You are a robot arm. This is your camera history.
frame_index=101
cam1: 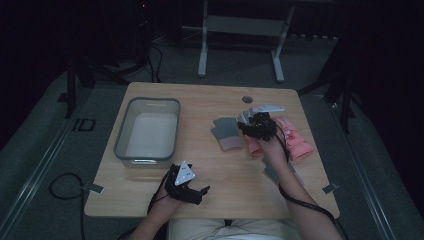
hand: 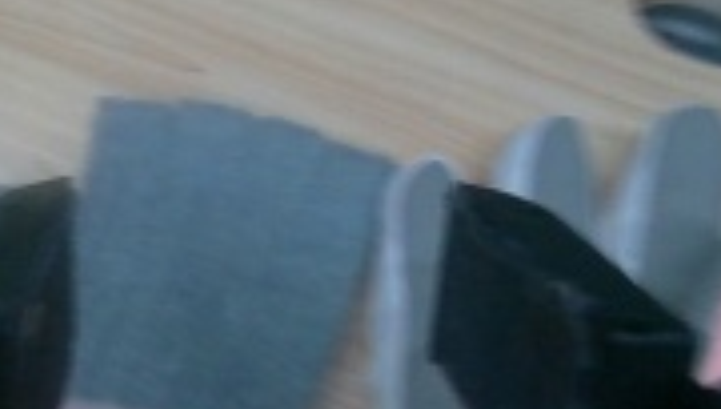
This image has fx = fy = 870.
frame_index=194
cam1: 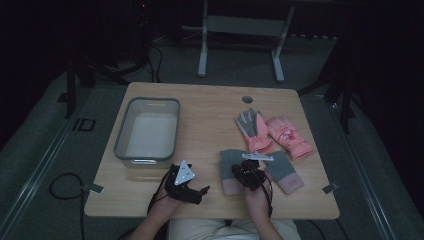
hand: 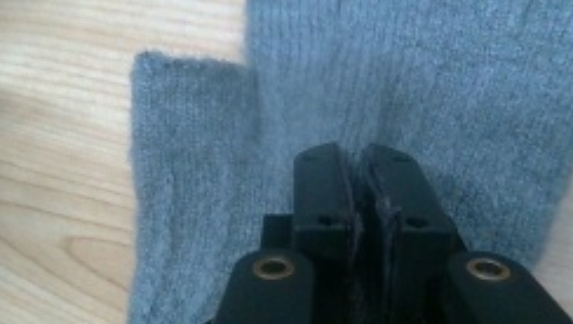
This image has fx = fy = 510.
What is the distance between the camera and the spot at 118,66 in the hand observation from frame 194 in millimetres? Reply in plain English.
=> It's 191 mm away.
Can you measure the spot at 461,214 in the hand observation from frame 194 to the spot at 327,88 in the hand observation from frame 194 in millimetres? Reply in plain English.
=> It's about 46 mm.
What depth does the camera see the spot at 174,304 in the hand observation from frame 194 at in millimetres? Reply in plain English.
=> Its depth is about 119 mm.
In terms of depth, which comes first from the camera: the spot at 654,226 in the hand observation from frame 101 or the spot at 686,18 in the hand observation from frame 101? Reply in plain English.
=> The spot at 654,226 in the hand observation from frame 101 is nearer.
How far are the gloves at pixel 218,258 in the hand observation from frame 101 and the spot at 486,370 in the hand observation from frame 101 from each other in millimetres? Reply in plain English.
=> Roughly 146 mm in a straight line.
